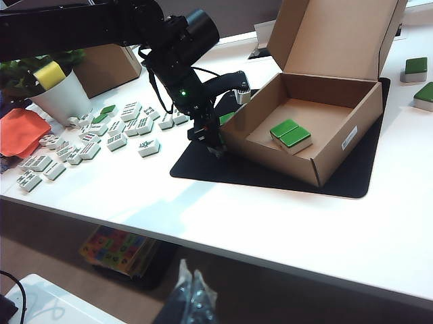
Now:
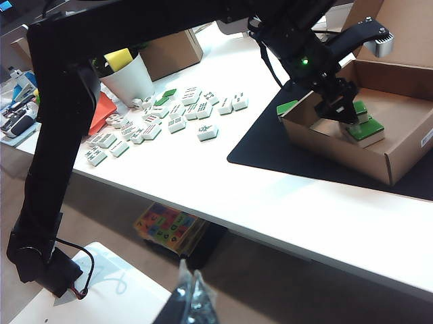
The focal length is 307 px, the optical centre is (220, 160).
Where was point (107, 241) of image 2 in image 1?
[49, 271]
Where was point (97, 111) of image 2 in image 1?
[29, 133]
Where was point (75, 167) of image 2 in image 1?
[7, 195]
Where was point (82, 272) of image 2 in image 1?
[17, 308]
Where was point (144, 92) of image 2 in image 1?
[80, 109]
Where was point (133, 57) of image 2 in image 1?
[66, 74]
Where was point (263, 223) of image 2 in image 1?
[207, 234]
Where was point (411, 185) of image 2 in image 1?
[337, 185]
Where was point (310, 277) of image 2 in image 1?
[264, 281]
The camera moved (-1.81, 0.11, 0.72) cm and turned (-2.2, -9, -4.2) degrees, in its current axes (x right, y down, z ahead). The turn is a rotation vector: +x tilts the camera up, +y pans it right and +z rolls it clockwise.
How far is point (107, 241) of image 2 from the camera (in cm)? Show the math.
In image 1: (49, 271)
Lens distortion: small
With the camera's turn undone = (49, 271) rotated by (2.2, 9, 4.2) degrees = (103, 241)
Parallax in x = 103 - 107 = -4 px, too small to triangulate
Depth ~ 184.1 cm
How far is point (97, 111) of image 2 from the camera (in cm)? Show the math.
In image 1: (29, 133)
Lens distortion: small
With the camera's turn undone = (29, 133) rotated by (2.2, 9, 4.2) degrees = (92, 112)
Parallax in x = 92 - 97 = -5 px, too small to triangulate
Depth ~ 103.0 cm
